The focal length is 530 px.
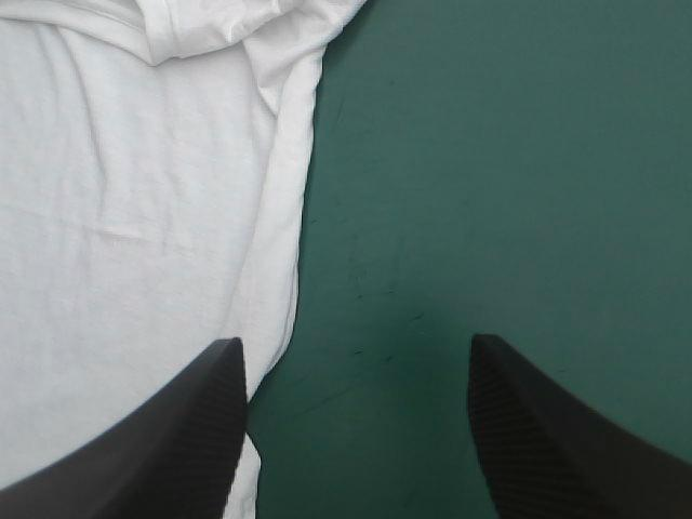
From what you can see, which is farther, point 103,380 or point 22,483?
point 103,380

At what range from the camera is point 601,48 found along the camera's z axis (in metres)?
0.346

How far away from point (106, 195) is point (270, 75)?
0.459 ft

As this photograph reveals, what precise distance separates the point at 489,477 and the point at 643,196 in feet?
0.914

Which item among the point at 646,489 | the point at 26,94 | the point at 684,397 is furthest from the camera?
the point at 26,94

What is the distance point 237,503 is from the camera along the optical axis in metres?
0.328

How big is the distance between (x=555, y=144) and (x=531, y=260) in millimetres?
76

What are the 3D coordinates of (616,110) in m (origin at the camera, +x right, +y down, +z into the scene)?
(0.171, -0.078, 0.339)

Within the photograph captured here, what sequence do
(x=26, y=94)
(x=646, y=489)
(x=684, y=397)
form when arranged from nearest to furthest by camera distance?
1. (x=646, y=489)
2. (x=684, y=397)
3. (x=26, y=94)

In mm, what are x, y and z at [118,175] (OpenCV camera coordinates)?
(-156, -41, 371)

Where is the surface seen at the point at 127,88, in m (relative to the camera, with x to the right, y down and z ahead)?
(-0.154, -0.103, 0.380)

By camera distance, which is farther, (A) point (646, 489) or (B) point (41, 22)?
(B) point (41, 22)

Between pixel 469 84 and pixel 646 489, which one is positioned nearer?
pixel 646 489

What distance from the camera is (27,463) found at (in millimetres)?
350

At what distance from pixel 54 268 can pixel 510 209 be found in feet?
1.001

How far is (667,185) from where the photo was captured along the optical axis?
1.078 feet

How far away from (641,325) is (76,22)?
42.9 cm

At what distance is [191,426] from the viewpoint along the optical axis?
0.088 meters

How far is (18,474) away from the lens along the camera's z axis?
350 millimetres

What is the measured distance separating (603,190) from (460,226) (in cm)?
9.0

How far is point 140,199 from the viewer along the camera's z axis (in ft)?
1.201

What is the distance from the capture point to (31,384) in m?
0.357

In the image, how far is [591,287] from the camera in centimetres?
32.5
